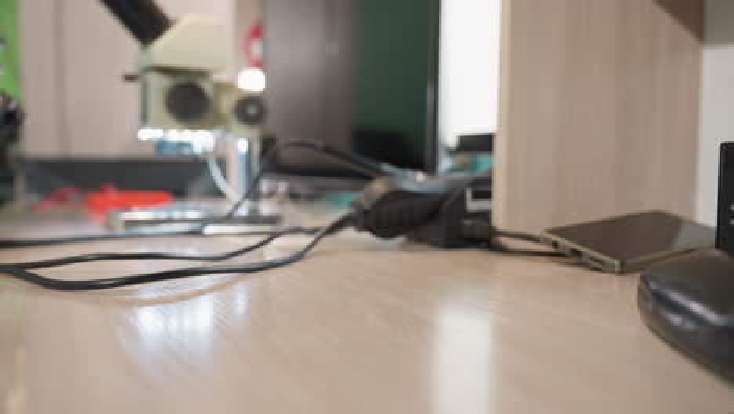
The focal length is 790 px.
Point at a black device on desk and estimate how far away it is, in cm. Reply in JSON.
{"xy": [629, 240], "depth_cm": 60.7}
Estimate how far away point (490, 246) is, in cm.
69.8
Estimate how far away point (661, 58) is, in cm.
70.7
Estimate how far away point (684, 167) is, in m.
0.729
